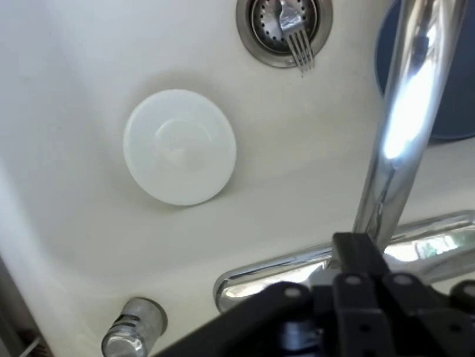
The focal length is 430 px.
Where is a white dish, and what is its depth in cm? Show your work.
Pixel: (180, 142)
Edge pixels: (179, 89), (179, 205)
Apparent span = 205 - 89 = 116 px
Physical span ≈ 13.7 cm
Depth = focal length * physical span / apparent span = 430 * 13.7 / 116 = 50.8 cm
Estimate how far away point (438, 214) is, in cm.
36.7
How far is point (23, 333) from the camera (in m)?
0.436
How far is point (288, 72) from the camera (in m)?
0.523
